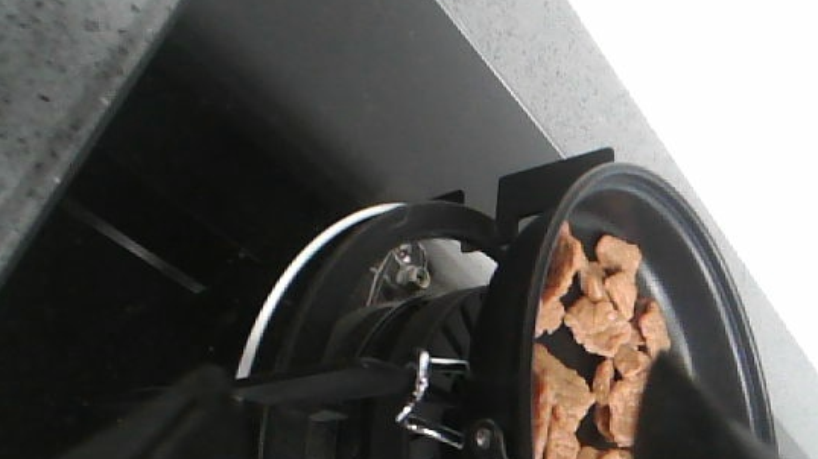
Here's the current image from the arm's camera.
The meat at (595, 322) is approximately 0.02 m in width.
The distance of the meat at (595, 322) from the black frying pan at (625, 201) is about 0.04 m.
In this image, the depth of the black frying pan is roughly 0.24 m.
